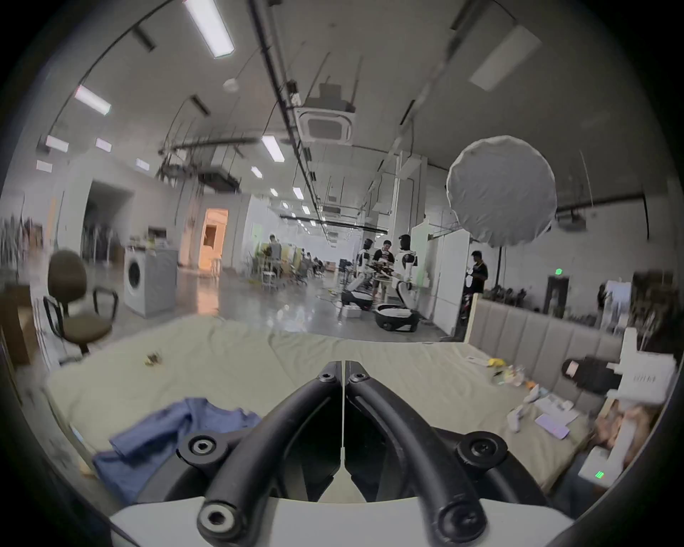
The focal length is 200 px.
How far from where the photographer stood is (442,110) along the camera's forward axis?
334.8cm

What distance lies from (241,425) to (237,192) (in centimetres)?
796.0

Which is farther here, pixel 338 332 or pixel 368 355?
pixel 338 332

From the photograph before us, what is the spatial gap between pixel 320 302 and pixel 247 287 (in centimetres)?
207.2

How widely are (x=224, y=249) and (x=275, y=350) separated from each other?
691.8cm

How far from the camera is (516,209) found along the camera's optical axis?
1009mm

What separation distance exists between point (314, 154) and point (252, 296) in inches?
225.17

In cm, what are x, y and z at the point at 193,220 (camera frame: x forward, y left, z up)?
(604.9, 553.0, 200.0)

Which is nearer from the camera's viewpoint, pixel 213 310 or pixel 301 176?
pixel 213 310

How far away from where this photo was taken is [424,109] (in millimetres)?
3535

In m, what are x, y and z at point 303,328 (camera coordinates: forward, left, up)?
(2.821, 0.556, -0.773)

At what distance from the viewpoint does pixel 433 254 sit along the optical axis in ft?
13.399

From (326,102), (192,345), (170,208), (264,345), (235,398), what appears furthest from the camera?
(170,208)

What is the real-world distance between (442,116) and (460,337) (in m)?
4.932

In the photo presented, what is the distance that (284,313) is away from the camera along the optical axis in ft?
11.078

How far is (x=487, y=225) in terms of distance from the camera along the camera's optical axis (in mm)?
1229

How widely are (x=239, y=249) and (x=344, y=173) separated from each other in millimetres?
4902

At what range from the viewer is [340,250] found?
7647 mm

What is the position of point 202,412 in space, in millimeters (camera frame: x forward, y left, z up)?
(388, 389, -386)

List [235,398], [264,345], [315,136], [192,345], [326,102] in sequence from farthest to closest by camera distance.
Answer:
[315,136] > [326,102] > [264,345] > [192,345] > [235,398]

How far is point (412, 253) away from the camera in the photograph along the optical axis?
309.3 centimetres

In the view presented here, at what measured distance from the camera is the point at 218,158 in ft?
18.496

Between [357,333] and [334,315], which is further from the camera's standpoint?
[334,315]
